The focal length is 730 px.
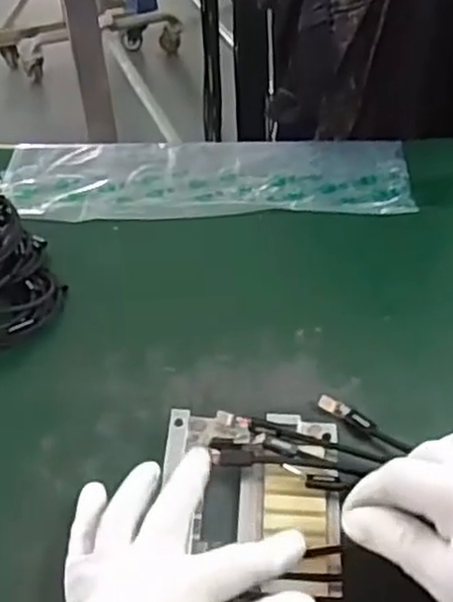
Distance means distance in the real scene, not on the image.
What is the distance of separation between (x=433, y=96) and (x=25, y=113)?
1.748 m

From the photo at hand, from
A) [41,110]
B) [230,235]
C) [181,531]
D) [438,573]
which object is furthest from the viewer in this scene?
[41,110]

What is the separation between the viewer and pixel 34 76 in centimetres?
211.5

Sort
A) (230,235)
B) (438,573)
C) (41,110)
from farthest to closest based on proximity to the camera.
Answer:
(41,110) > (230,235) > (438,573)

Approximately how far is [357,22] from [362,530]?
0.379 metres

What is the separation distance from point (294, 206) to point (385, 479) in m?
0.279

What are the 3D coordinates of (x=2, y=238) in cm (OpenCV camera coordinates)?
(-16.1, -4.5, 51.4)

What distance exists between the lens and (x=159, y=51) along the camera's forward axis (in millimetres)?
2235

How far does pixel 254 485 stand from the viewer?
0.418 meters

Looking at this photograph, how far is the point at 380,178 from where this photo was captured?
1.989 ft

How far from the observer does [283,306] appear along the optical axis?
2.542ft

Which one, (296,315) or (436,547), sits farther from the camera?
(296,315)

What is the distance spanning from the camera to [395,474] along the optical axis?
0.354 meters

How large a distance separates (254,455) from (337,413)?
0.063 metres

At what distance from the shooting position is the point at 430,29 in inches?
23.74

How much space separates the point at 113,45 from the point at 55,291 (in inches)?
65.50

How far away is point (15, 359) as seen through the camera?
0.508m

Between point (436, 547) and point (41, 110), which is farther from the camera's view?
point (41, 110)

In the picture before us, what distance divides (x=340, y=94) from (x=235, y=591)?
442mm

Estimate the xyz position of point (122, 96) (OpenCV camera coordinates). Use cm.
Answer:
(-27.5, -54.4, 191.5)

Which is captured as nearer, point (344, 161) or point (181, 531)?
point (181, 531)

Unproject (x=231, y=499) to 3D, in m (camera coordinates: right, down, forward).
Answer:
(0.003, 0.113, 0.413)

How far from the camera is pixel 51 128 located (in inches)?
86.15
